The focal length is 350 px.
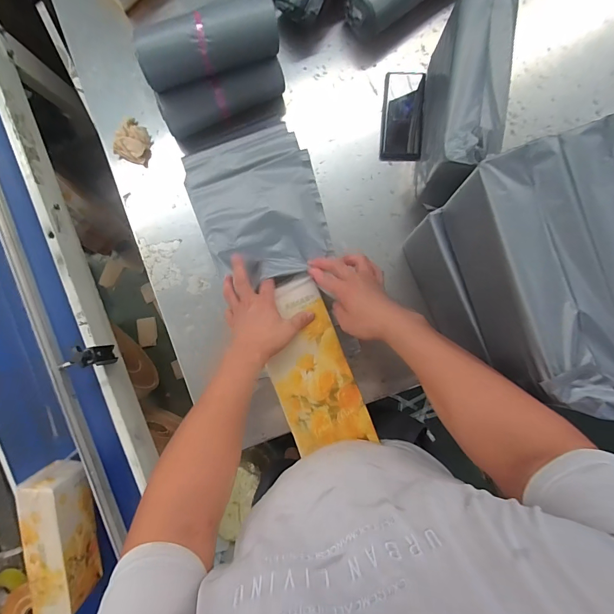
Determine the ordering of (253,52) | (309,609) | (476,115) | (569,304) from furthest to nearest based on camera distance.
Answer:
(253,52), (476,115), (569,304), (309,609)

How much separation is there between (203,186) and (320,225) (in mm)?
261

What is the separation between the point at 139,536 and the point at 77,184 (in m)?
1.704

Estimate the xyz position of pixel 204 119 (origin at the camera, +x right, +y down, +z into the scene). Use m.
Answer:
(-0.203, -0.358, 0.690)

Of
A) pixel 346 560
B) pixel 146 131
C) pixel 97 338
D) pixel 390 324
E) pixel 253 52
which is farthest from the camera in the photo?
pixel 97 338

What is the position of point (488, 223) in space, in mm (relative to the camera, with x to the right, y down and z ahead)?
(220, -100, 460)

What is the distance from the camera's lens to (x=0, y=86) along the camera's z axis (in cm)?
83.8

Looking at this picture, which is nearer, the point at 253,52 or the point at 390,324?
the point at 390,324

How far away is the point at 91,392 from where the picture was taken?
2.594 feet

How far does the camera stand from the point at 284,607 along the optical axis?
0.211 metres

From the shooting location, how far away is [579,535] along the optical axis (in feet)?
0.718

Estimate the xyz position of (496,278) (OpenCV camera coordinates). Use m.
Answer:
(0.236, -0.032, 0.466)

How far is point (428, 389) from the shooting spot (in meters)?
0.477

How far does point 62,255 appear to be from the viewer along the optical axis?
82.8cm

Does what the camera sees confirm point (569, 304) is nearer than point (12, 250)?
Yes

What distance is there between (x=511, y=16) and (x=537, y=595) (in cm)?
77.4

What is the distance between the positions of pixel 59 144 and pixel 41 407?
3.926 ft

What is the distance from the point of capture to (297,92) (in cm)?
74.4

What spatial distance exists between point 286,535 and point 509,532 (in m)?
0.176

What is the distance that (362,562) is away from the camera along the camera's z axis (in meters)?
0.236

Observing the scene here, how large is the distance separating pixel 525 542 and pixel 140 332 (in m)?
1.604

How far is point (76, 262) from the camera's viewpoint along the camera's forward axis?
0.864m

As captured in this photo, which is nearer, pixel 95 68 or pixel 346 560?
pixel 346 560
